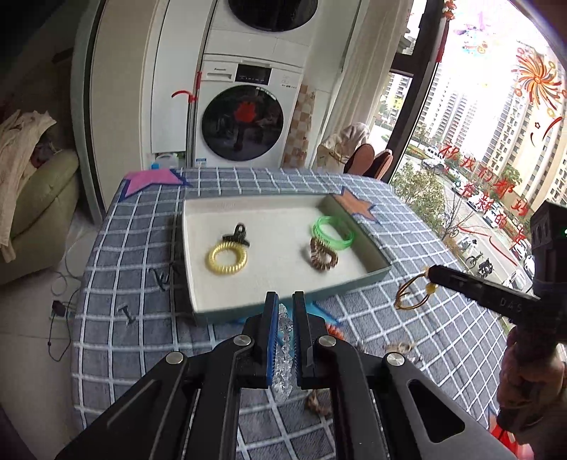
Of the black clip located at (239, 237) and point (461, 217), the more remote from the camera is point (461, 217).
The camera's distance to the shallow white-lined tray located at (278, 253) comes out to 325 millimetres.
distance from the shallow white-lined tray located at (278, 253) to the sunflower charm located at (431, 288) is roughly 215 millimetres
Of point (191, 238) and the sunflower charm located at (431, 288), the camera is farther from point (191, 238).
A straight line from the black clip located at (239, 237) to point (201, 85) would be 1077 millimetres long.
